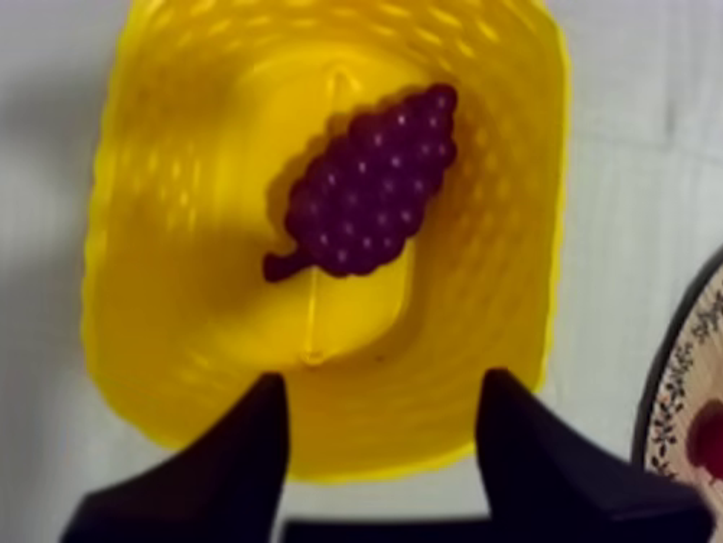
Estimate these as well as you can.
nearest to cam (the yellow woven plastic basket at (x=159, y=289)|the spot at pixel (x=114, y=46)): The yellow woven plastic basket at (x=159, y=289).
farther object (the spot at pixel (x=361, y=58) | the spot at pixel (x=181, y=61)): The spot at pixel (x=361, y=58).
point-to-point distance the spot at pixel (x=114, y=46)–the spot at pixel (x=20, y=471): 29.6 centimetres.
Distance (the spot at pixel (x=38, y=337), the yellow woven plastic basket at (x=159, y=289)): 12.7 centimetres.
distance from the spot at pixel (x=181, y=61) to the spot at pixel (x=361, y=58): 11.0 centimetres.
